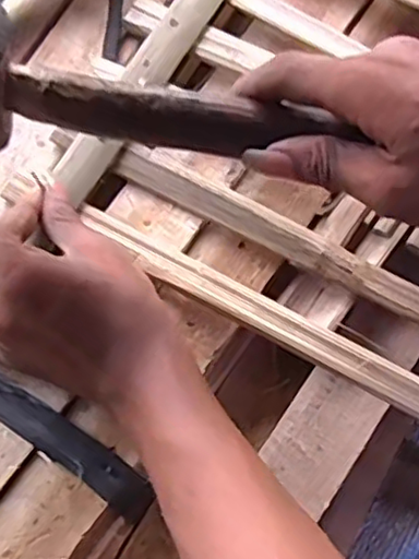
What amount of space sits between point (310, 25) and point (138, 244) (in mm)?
170

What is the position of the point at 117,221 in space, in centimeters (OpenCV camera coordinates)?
(-5.1, -3.1, 40.0)

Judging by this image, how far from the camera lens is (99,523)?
360 millimetres

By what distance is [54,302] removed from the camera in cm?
32.1

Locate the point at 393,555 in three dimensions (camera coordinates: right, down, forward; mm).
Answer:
(127, 190, 450)

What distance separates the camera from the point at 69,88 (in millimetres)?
296

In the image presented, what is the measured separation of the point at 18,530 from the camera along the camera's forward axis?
348mm

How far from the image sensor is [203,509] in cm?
26.8

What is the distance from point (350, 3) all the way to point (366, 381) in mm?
241

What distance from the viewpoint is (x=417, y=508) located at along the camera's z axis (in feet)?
1.530

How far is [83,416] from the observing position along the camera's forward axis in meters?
0.372

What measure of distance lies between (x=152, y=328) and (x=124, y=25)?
20.7 centimetres

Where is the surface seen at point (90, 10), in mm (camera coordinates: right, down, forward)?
(-72, -162, 452)

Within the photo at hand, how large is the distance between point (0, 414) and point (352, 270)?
0.207m

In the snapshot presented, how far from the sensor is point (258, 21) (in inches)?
17.27

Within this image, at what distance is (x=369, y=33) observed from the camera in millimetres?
458
